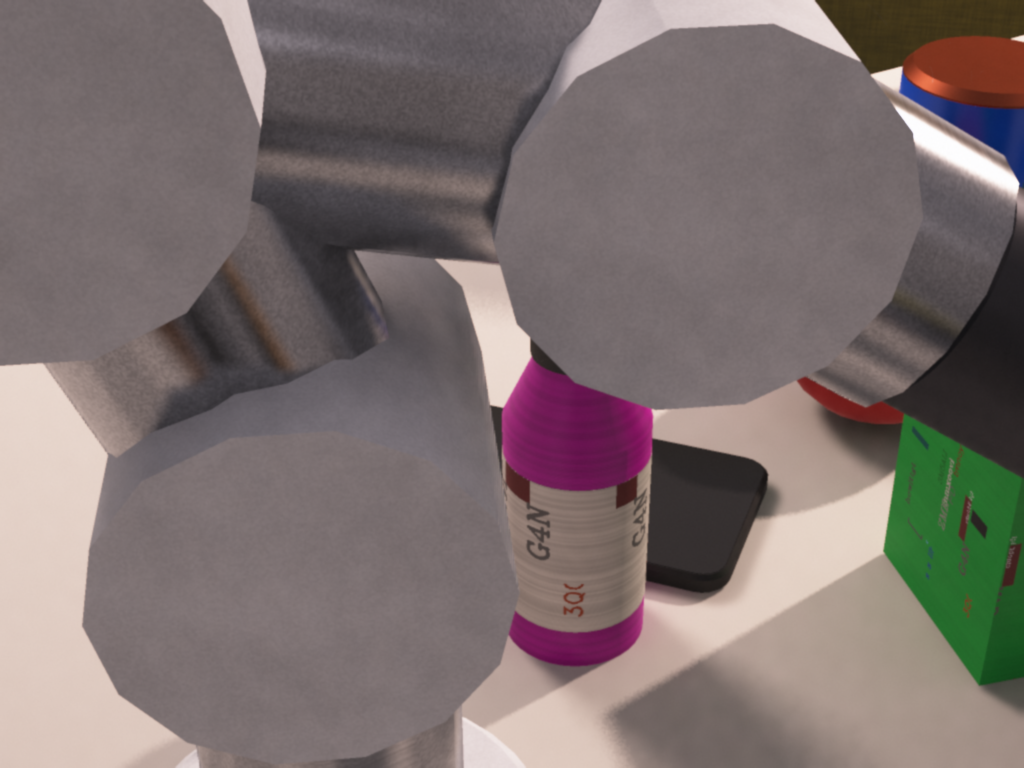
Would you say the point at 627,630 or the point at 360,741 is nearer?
the point at 360,741

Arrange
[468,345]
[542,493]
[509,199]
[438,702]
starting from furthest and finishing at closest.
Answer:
[542,493]
[468,345]
[438,702]
[509,199]

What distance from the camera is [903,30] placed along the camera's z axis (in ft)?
9.165

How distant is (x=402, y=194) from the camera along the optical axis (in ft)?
1.000

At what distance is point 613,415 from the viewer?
0.480 metres

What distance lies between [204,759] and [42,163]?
173 millimetres

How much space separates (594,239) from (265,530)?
86 millimetres

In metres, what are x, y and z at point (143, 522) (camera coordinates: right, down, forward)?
(-0.070, 0.026, 0.302)

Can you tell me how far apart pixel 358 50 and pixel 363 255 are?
7.7 centimetres

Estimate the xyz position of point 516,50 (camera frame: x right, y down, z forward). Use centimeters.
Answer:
(0.1, -6.4, 30.4)

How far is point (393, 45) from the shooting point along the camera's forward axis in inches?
11.53

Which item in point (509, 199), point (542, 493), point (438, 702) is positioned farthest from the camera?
point (542, 493)

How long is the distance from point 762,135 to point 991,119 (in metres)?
0.380

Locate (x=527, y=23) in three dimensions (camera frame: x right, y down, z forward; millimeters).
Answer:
(3, -70, 306)

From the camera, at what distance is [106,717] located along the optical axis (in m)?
0.506

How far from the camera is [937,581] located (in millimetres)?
534

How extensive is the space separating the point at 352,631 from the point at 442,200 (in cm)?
8.9

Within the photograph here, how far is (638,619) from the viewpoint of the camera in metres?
0.531

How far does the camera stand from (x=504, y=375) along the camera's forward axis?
67.6 centimetres

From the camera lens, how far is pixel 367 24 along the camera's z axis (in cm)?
29.1

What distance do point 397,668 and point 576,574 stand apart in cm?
18.1

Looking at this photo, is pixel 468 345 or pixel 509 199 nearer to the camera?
pixel 509 199
